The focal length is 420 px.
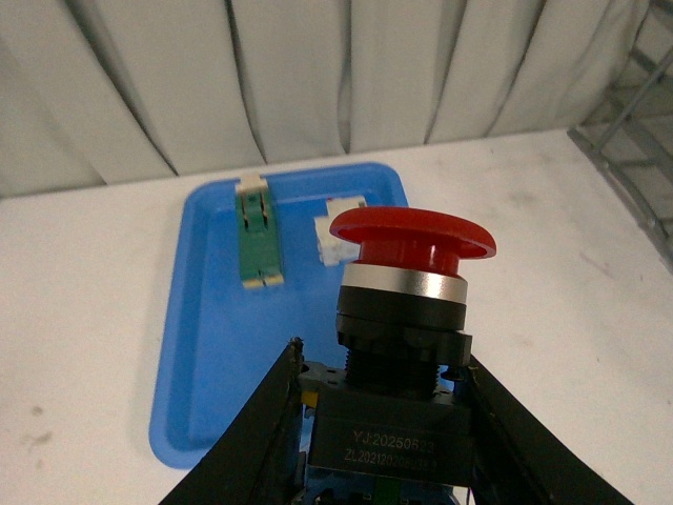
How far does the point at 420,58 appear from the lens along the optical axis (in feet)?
1.544

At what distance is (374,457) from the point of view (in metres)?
0.076

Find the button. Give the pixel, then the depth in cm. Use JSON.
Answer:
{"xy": [412, 233], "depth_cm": 8.3}

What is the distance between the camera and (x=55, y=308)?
46.5 cm

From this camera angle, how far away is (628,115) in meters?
0.497

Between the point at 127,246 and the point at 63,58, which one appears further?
the point at 127,246

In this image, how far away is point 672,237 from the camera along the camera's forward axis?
0.461m

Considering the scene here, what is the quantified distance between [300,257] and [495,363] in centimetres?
23.6

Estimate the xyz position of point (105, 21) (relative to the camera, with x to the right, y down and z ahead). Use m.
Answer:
(-0.221, -0.227, 0.398)

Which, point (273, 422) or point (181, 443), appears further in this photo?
point (181, 443)

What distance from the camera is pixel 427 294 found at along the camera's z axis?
8.3 centimetres

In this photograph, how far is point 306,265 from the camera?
0.479 m

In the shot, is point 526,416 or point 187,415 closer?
point 526,416

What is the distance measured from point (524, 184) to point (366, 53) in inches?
10.33

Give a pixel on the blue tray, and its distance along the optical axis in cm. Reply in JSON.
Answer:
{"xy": [200, 358], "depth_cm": 41.7}

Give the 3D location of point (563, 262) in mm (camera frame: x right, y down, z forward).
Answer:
(254, 4, 466)

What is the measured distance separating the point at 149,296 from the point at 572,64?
0.566 meters

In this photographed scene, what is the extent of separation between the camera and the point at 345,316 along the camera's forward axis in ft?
0.294

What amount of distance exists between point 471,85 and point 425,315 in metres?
0.505
